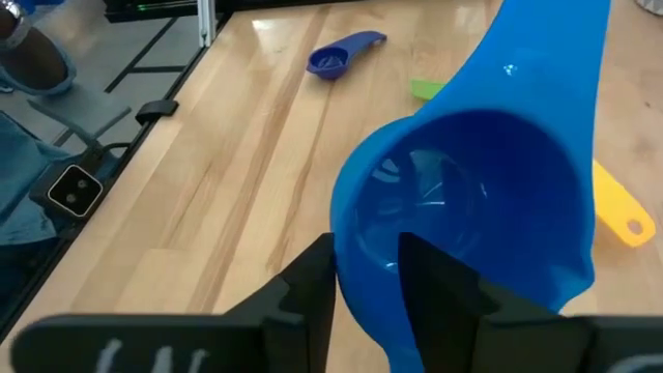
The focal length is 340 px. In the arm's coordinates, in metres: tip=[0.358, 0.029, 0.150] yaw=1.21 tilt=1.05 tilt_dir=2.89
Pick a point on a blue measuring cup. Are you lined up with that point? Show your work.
Blue measuring cup: pixel (468, 175)
Spot straight below the gripper: (365, 246)
Gap right in the image: about 0.040 m
Gap up in the image: about 0.029 m
Image right, in the arm's axes = (cos(yaw), sin(yaw)) = (cos(1.21), sin(1.21)) = (0.353, 0.936)
Image up, in the arm's axes = (-sin(yaw), cos(yaw)) = (-0.936, 0.353)
Move = gap right * image right + gap up * image up = 0.040 * (0.353, 0.936) + 0.029 * (-0.936, 0.353) = (-0.013, 0.048) m
Target = tip + move = (0.358, 0.029) + (-0.013, 0.048) = (0.345, 0.077) m
Length of the move = sqrt((-0.013)^2 + 0.048^2) = 0.050 m
Lined up (within 0.02 m)? 0.050 >= 0.02, so no
